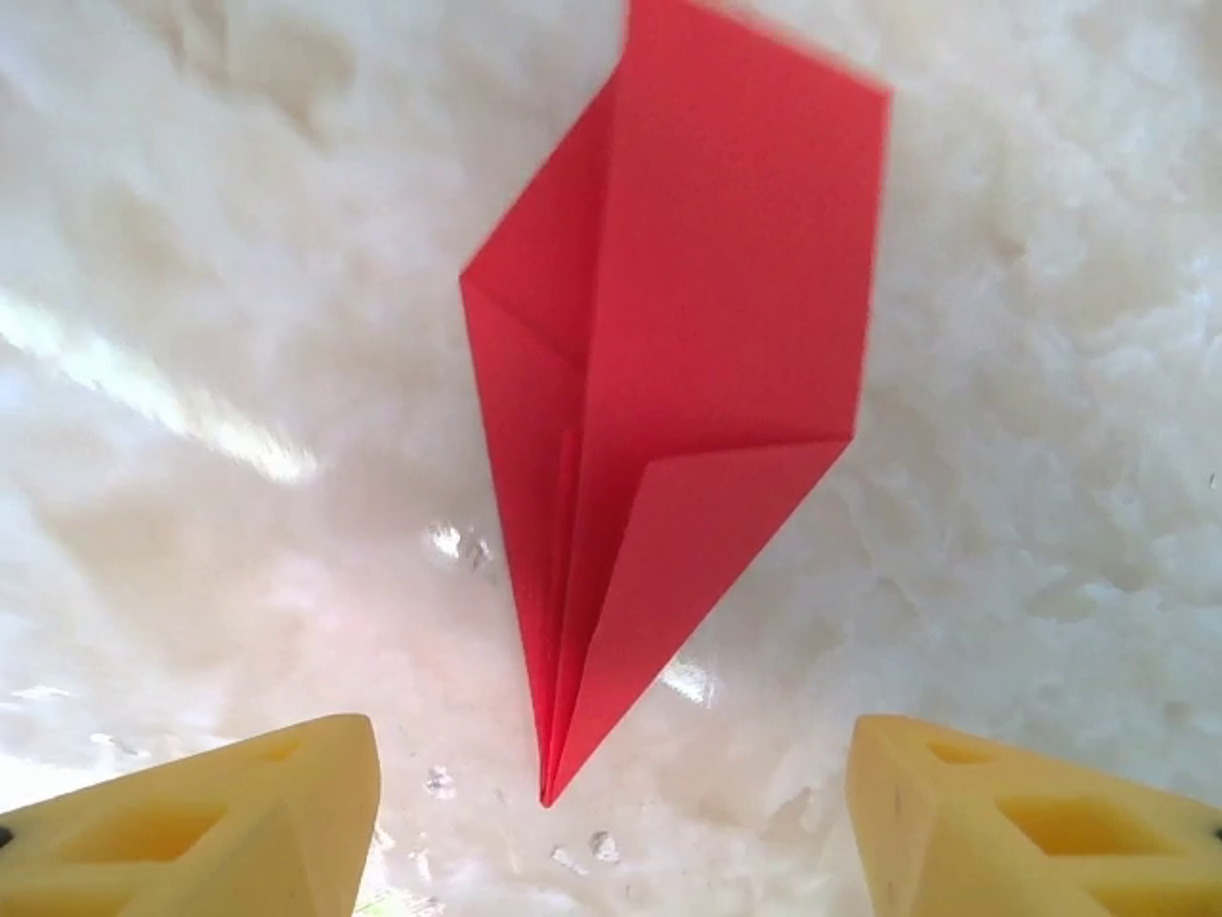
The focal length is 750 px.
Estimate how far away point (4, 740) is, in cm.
15.6
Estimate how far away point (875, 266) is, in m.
0.23
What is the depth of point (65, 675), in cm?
15.9
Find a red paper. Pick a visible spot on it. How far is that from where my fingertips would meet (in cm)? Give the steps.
Where the fingertips would meet: pixel (616, 750), depth ≈ 9.3 cm
Red paper: pixel (669, 295), depth ≈ 19.6 cm
Forward = object depth − fingertip depth = 19.6 − 9.3 = 10.3 cm
Right of the fingertips ≈ 1.4 cm
Down from the fingertips ≈ -8.0 cm
Total distance = √(forward² + right² + down²) = √(10.3² + 1.4² + (-8.0)²) = 13.1 cm
